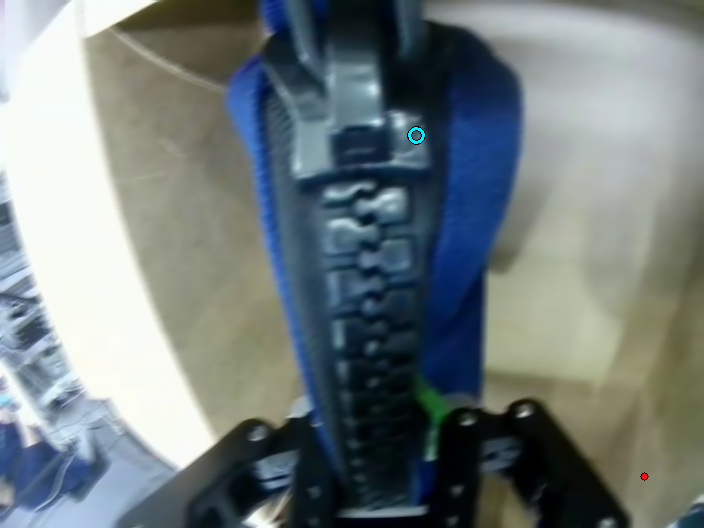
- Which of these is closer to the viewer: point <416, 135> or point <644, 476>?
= point <416, 135>
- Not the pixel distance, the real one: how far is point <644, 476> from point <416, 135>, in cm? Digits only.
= 18.1
